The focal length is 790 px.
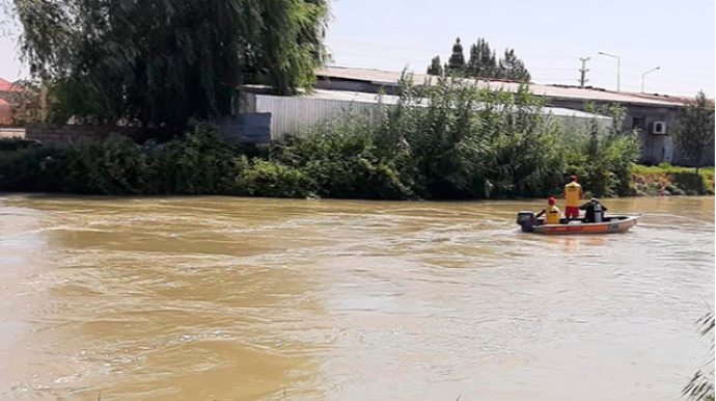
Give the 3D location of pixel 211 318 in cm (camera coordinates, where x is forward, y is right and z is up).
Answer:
(984, -184, -148)

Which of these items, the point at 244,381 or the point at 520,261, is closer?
the point at 244,381

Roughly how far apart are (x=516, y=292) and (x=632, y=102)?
2976 centimetres

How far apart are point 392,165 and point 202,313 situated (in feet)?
53.2

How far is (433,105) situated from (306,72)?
4.85 metres

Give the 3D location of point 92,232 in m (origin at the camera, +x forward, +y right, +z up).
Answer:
(16.55, -5.59, -0.67)

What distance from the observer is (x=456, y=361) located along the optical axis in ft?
27.8

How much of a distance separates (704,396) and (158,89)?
24.3 meters

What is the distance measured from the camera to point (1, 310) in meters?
9.95

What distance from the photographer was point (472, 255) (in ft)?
50.8

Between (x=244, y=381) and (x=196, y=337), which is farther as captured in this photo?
(x=196, y=337)

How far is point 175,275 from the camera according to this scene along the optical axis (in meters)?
12.4

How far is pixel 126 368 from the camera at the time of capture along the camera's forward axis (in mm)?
7859

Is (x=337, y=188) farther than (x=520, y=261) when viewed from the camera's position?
Yes

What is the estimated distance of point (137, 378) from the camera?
757 cm

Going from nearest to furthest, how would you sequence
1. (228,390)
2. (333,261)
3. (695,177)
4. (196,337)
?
(228,390) → (196,337) → (333,261) → (695,177)

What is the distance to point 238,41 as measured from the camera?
2597cm

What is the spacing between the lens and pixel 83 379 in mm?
7480

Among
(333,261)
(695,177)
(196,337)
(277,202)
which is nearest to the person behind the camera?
(196,337)

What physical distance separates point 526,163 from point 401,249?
13.3 metres

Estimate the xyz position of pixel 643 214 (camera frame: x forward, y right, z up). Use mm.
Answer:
(24094, 8774, -430)

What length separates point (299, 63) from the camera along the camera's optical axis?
2759 cm

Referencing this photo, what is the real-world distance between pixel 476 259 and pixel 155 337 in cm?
761
